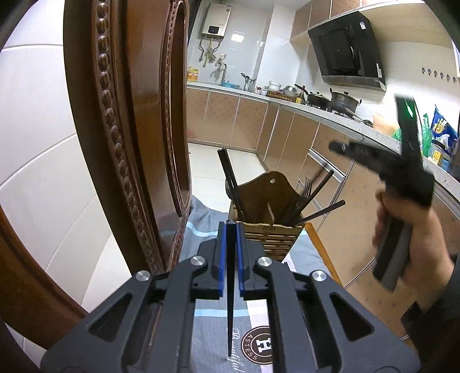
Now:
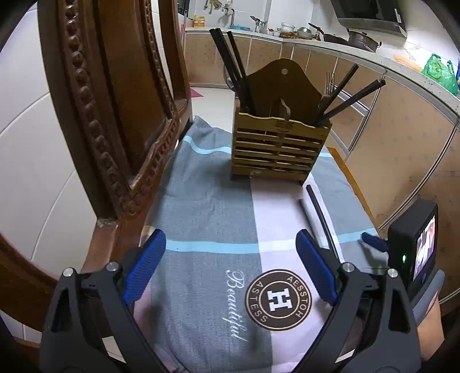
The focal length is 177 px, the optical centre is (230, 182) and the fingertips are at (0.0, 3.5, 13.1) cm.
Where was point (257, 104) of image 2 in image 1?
[249, 208]
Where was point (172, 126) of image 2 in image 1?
[182, 223]
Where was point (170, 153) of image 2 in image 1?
[181, 245]
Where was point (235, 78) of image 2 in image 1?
[232, 185]
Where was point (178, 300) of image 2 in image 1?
[194, 348]
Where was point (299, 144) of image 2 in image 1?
[279, 238]
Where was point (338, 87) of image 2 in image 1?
[313, 192]
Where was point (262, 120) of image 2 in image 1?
[252, 226]
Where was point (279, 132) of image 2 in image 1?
[264, 232]
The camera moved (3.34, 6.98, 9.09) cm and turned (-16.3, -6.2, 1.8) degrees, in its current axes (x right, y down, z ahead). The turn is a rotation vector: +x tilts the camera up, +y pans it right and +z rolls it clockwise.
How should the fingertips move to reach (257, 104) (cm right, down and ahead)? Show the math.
Same point in image 1: (249, 208)
Lens distortion: too large to triangulate
Depth ≈ 25.7 cm
Right of the camera ≈ 4.3 cm
Down from the camera ≈ -12.3 cm
Offset = (right, down, depth) − fingertips = (4.3, -12.3, 25.7) − (0.0, 3.5, 13.1) = (4.3, -15.8, 12.6) cm
Between the fingers? no
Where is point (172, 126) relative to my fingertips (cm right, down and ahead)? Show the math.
Same point in image 1: (182, 223)
Lens distortion: too large to triangulate
Depth ≈ 25.0 cm
Right of the camera ≈ -8.8 cm
Down from the camera ≈ -8.4 cm
Offset = (right, down, depth) − fingertips = (-8.8, -8.4, 25.0) − (0.0, 3.5, 13.1) = (-8.8, -11.9, 11.9) cm
Between the fingers? no
